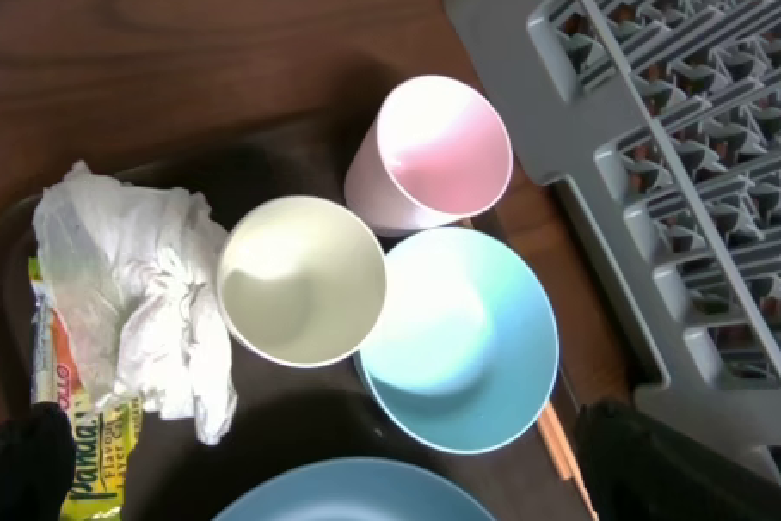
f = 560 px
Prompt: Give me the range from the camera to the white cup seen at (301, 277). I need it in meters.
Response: 0.276 m or so.

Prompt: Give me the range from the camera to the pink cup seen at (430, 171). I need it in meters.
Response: 0.327 m or so.

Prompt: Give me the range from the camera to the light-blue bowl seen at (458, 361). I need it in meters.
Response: 0.339 m or so.

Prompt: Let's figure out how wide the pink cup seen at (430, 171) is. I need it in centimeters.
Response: About 7.4 cm, judging by the image.

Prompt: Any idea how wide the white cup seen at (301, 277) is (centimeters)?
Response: Something like 7.4 cm.

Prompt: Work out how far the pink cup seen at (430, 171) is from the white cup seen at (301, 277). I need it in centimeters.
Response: I'd say 10.7 cm.

